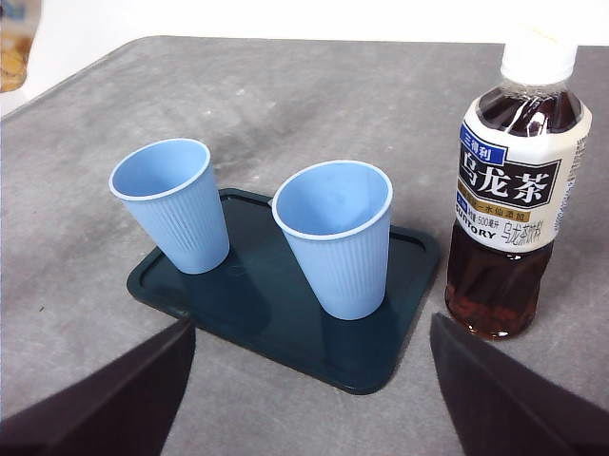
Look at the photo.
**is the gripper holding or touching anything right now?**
Nothing, it looks empty

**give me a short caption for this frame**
Drinkware and bottled oolong tea on a gray table

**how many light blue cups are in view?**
There are two light blue cups.

**I need the actual distance from the dark bottle at pixel <508, 191> to the tray at pixel <276, 313>, not the on-screen one.**
0.213m

